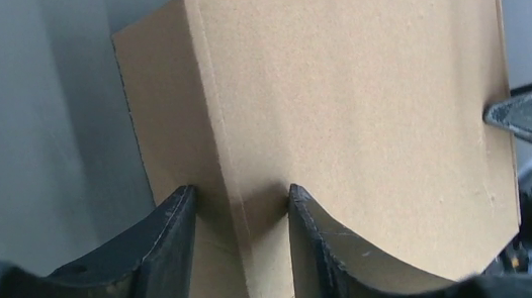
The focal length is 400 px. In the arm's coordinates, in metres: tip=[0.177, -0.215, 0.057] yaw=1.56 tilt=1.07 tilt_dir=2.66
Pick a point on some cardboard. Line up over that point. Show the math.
Cardboard: at (347, 94)
Where the gripper would land: (241, 195)
Offset right in the picture ≈ 0.048 m
Offset up in the picture ≈ 0.042 m
Picture right, in the arm's axes = (cos(yaw), sin(yaw)) = (cos(1.56), sin(1.56)) = (0.011, 1.000)
Picture up, in the arm's axes = (-sin(yaw), cos(yaw)) = (-1.000, 0.011)
Move = offset right × picture right + offset up × picture up = 0.048 × (0.011, 1.000) + 0.042 × (-1.000, 0.011) = (-0.041, 0.048) m
Goal = tip + move = (0.177, -0.215) + (-0.041, 0.048) = (0.136, -0.167) m
Distance to move = √((-0.041)² + 0.048²) = 0.063 m
Lined up before moving (within 0.02 m)? 0.063 ≥ 0.02, so no
